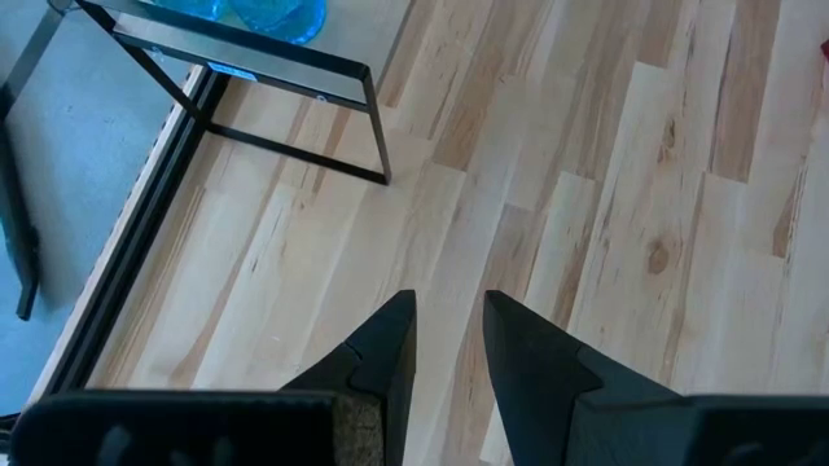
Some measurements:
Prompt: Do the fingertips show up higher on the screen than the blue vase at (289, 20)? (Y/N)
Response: N

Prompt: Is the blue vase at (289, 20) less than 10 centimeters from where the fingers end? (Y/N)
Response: N

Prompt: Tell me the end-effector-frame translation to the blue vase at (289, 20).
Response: left 9.2 centimeters, up 9.5 centimeters, forward 20.0 centimeters

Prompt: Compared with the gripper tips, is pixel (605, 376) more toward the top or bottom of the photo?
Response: bottom

